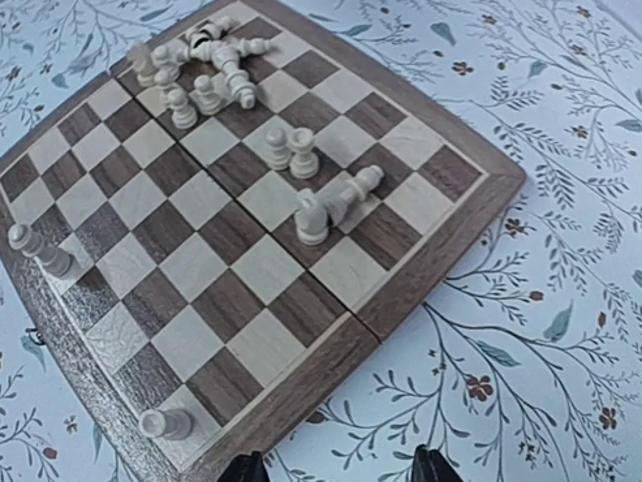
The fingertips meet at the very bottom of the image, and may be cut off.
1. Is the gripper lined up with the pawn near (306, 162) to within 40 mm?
yes
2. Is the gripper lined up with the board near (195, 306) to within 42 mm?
no
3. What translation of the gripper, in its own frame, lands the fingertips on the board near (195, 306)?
left by 72 mm, down by 40 mm, forward by 130 mm
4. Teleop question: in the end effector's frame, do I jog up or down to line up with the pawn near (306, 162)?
up
